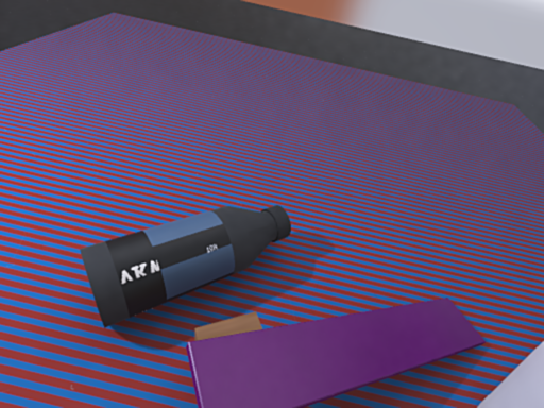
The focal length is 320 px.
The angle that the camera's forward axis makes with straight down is 49°.
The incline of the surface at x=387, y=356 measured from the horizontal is 15°.
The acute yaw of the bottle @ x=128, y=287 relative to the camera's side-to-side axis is 33°.
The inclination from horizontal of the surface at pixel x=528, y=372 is 82°.
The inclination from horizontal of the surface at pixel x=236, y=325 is 0°.
